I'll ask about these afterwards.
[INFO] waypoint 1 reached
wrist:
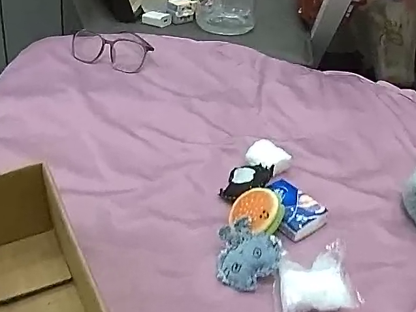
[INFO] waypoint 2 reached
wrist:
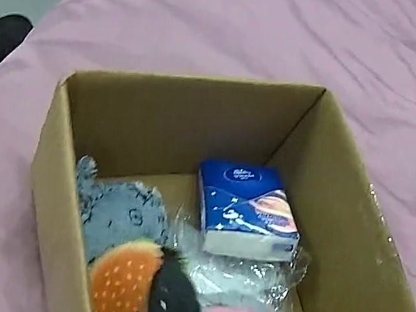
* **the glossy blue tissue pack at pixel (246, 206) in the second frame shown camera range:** 10.7 inches.
